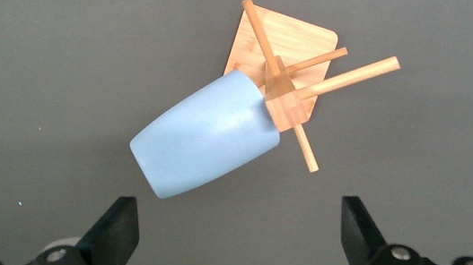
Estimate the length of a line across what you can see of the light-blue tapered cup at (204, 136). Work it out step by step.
Real size ~ 6.9 cm
Edge pixels: (184, 99), (224, 174)
Size in the image = sqrt((224 - 184)**2 + (174 - 99)**2) = 85 px
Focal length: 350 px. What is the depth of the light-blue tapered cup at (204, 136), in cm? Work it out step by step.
Distance = focal length * real size / size in the image = 350 * 6.9 / 85 = 28.4 cm
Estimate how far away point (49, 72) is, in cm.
60.3
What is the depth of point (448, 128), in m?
0.60
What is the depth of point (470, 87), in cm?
58.6
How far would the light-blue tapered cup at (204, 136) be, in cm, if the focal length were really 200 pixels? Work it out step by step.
Distance = focal length * real size / size in the image = 200 * 6.9 / 85 = 16.2 cm
